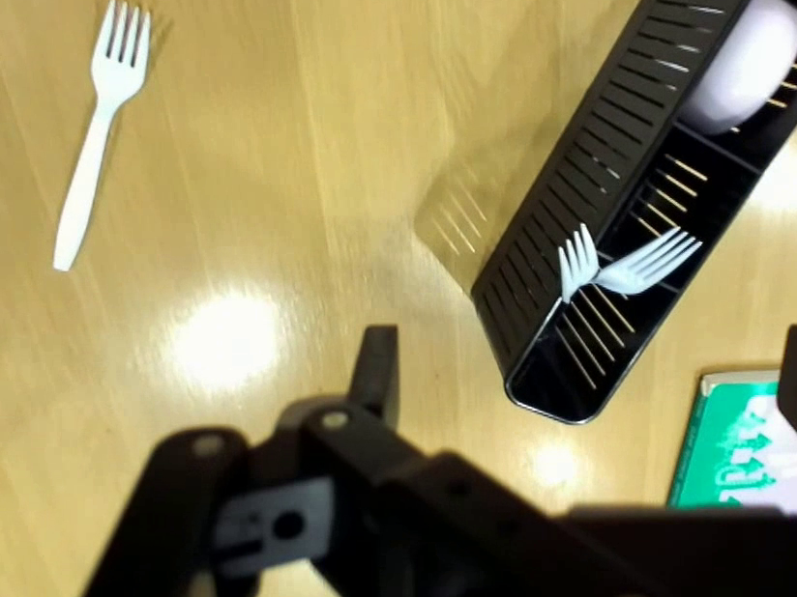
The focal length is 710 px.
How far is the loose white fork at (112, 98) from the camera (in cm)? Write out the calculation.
Physical size ≈ 13.2 cm
Edges: (83, 241), (131, 7)
Size in pixels = sqrt((131 - 83)^2 + (241 - 7)^2) = 239 px
Distance = focal length * physical size / size in pixels = 710 * 13.2 / 239 = 39.2 cm
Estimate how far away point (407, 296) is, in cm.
46.2
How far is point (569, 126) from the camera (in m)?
0.435
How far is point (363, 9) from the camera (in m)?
0.385
